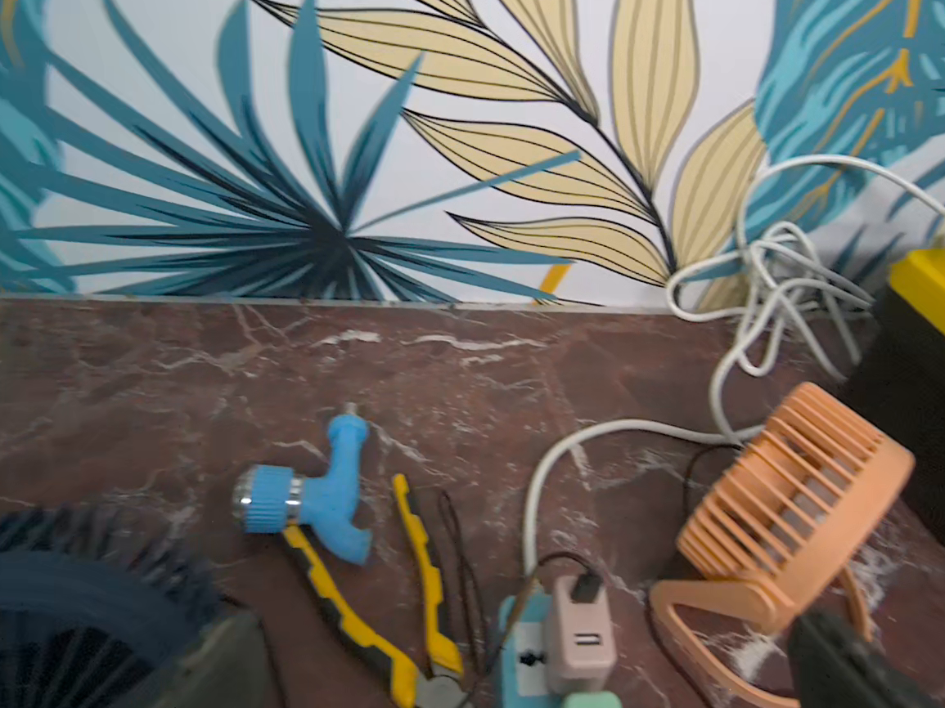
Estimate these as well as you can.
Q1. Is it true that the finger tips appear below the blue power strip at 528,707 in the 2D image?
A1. No

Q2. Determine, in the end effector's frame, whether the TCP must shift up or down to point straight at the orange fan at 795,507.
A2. Down

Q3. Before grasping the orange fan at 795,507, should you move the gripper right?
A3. Yes

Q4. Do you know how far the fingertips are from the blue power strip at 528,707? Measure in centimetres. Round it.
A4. 22 centimetres

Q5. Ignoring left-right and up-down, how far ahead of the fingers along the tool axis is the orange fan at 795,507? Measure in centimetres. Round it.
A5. 14 centimetres

